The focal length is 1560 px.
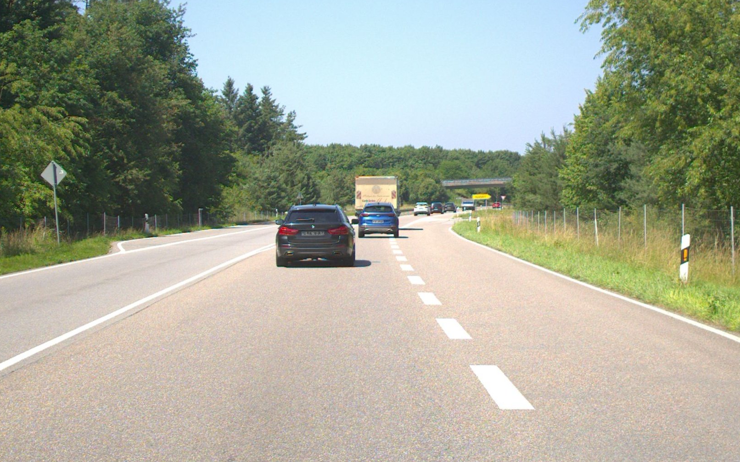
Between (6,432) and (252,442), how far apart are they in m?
1.67

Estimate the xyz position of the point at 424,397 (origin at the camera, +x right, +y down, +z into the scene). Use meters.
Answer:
(0.41, 1.27, 11.91)

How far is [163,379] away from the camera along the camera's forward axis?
13057 millimetres

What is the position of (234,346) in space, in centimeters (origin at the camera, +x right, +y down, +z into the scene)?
(-140, 119, 1615)

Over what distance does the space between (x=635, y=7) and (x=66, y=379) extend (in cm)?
3010

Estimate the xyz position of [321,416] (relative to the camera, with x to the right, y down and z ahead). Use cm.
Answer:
(-33, 128, 1080)

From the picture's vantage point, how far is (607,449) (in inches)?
377

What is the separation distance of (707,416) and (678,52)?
3083 centimetres

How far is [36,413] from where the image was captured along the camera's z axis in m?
10.9

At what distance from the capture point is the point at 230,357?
14.9 meters

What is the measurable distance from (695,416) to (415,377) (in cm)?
290

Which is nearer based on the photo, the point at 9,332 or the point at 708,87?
the point at 9,332

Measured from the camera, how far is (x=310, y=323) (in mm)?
19061

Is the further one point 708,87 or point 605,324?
point 708,87

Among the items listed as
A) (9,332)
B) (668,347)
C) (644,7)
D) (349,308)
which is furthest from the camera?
(644,7)

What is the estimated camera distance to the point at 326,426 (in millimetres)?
10431

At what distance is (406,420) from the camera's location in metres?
10.7

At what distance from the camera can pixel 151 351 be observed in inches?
607

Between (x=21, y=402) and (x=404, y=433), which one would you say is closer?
(x=404, y=433)

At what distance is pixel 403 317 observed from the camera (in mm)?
19948

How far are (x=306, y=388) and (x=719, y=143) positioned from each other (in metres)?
28.4

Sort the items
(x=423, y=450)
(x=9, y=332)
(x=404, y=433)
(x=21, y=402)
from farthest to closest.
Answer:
(x=9, y=332), (x=21, y=402), (x=404, y=433), (x=423, y=450)

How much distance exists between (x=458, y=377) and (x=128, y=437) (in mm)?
4237
